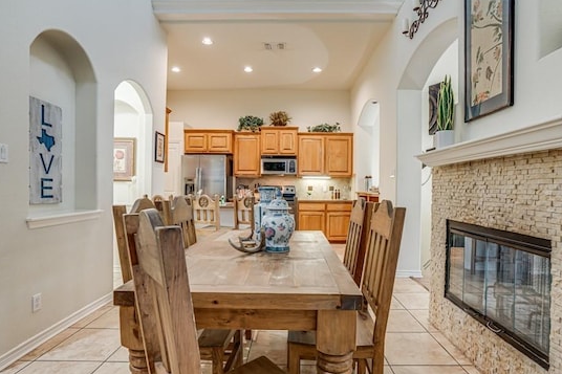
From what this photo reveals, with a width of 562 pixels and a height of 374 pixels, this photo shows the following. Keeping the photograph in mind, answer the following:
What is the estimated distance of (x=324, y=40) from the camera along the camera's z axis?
4.68 m

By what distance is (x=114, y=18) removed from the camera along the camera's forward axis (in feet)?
10.7

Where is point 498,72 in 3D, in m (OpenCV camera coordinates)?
(1.26, -0.66, 1.86)

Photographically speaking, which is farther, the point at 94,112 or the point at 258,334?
the point at 94,112

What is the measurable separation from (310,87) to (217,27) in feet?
9.70

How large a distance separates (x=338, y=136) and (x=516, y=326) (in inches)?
210

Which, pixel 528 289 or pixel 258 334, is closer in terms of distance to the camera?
pixel 528 289

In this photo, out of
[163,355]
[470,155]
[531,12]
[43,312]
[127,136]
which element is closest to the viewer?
[163,355]

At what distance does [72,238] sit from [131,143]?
2546 millimetres

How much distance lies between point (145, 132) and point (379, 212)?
11.2ft

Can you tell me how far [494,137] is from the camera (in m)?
1.61

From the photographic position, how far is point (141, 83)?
3.79 metres

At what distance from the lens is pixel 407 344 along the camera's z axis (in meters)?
2.33

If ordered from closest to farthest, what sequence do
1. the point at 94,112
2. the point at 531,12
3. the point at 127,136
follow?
1. the point at 531,12
2. the point at 94,112
3. the point at 127,136

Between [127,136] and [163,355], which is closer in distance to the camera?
[163,355]

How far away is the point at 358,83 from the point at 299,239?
4.80m

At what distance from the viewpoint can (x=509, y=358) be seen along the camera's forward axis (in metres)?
1.69

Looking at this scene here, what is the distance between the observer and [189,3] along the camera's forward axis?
4060mm

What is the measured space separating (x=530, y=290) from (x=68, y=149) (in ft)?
11.4

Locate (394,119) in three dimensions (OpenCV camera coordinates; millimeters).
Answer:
(1394, -819, 3983)

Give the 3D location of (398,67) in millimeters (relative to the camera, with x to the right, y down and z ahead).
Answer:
(1404, -1418, 3870)

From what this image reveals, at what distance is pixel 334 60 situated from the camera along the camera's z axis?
5402mm

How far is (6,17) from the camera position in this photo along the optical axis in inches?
82.0
